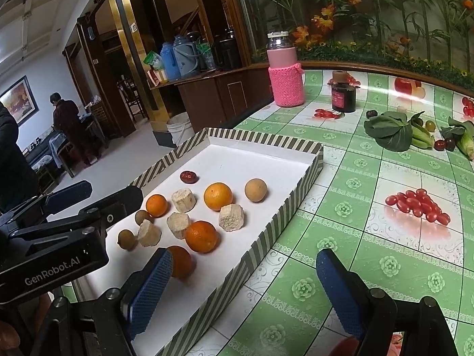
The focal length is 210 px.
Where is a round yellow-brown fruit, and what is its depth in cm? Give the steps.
Position in the image: (255, 189)
Endpoints: (249, 200), (262, 180)
Apparent span = sqrt((262 - 249)^2 + (200 - 180)^2) = 24 px
True span: about 2.8 cm
Distance from the camera = focal length * true span / apparent span = 210 * 2.8 / 24 = 24.5 cm
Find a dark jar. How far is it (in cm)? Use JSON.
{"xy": [344, 93], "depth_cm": 37.1}
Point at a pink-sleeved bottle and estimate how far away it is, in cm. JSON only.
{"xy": [285, 71], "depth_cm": 40.2}
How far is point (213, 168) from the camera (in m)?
0.327
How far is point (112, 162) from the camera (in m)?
2.481
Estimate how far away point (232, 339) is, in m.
0.141
